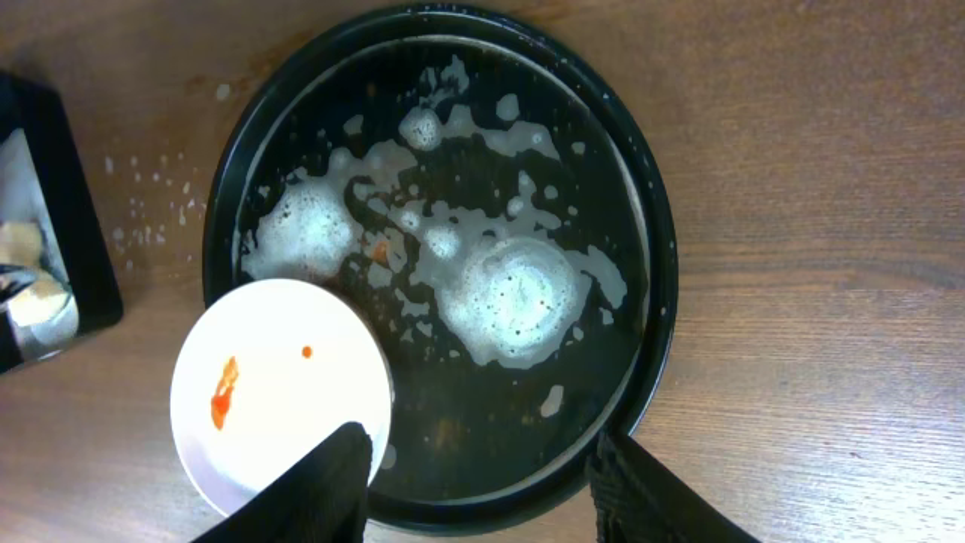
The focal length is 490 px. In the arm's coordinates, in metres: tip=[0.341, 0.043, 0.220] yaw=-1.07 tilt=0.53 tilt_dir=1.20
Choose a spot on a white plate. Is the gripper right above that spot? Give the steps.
White plate: at (299, 394)
Going straight down, the gripper lands at: (606, 316)
Offset right in the image ≈ -0.233 m
Offset up in the image ≈ -0.073 m
Image right, in the arm's axes = (cos(yaw), sin(yaw)) = (cos(-1.07), sin(-1.07)) = (0.480, -0.877)
Image up, in the arm's axes = (-sin(yaw), cos(yaw)) = (0.877, 0.480)
Move = offset right × image right + offset up × image up = -0.233 × (0.480, -0.877) + (-0.073) × (0.877, 0.480) = (-0.176, 0.169) m
New position = tip + move = (0.341, 0.043) + (-0.176, 0.169) = (0.165, 0.212) m
Length of the move = √((-0.176)² + 0.169²) = 0.244 m
Lined up (within 0.02 m)? 0.244 ≥ 0.02, so no
